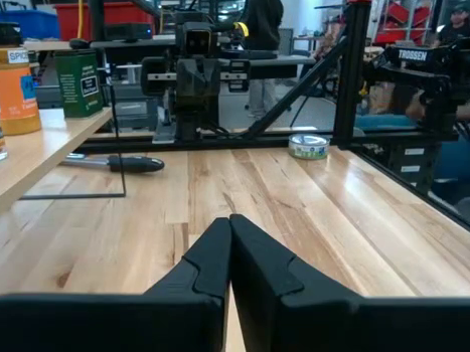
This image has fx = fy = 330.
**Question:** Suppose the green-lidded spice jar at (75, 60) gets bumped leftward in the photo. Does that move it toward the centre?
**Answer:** No

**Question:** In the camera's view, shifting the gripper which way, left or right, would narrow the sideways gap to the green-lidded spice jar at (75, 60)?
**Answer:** Left

